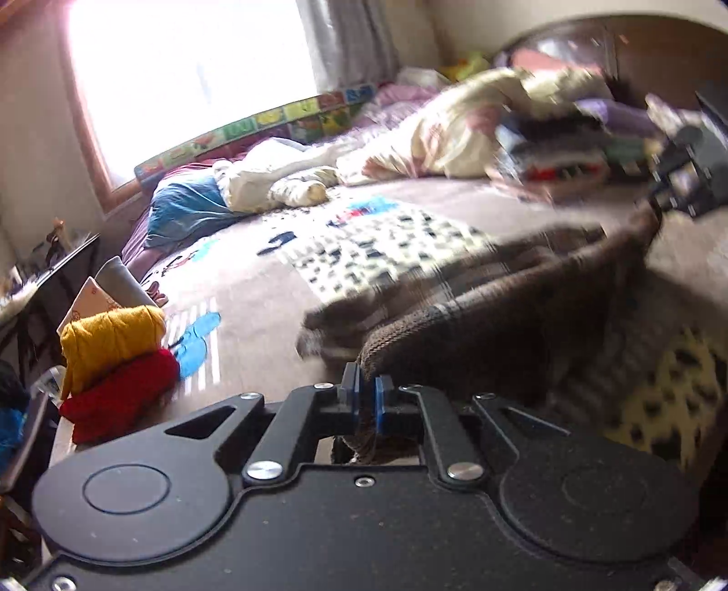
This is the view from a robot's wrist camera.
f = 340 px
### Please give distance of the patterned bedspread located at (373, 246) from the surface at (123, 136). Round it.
160 cm.

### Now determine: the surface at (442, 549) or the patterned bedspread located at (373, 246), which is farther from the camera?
The patterned bedspread located at (373, 246).

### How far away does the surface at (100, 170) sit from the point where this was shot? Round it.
124 cm.

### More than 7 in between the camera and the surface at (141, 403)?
Yes.

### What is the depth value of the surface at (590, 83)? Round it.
74 cm.

